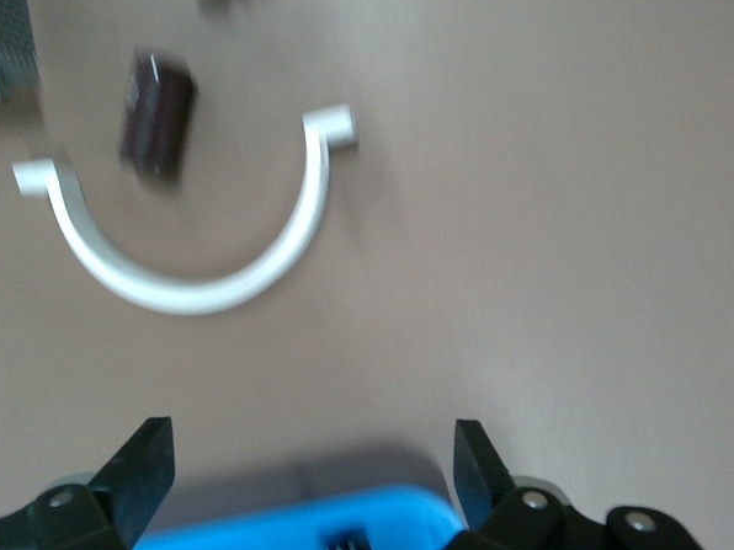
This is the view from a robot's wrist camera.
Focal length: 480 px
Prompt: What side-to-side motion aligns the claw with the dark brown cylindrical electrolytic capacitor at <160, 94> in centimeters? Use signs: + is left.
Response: 9.0

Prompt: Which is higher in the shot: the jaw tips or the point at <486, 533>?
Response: the jaw tips

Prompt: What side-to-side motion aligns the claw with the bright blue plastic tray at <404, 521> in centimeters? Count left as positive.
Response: -4.8

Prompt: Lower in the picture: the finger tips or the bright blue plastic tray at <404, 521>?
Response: the bright blue plastic tray at <404, 521>

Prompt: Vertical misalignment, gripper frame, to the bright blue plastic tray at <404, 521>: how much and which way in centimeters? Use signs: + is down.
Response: 10.9

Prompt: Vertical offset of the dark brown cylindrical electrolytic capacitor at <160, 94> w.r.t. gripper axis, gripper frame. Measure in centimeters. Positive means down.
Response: -14.7

